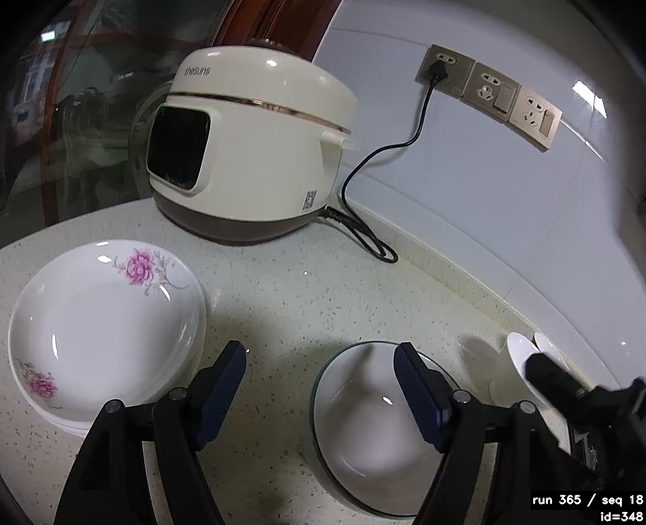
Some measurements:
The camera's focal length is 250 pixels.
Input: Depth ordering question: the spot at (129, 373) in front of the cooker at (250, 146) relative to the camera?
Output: yes
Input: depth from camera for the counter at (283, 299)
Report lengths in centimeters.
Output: 21.8cm
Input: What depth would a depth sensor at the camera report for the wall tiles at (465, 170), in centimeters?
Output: 31.3cm
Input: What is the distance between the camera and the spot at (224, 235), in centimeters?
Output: 24.2cm
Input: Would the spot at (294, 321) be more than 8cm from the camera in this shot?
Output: yes
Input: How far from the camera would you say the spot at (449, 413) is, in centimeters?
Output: 6.3cm
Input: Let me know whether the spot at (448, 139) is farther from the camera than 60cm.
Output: no
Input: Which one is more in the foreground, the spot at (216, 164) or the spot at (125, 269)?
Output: the spot at (125, 269)
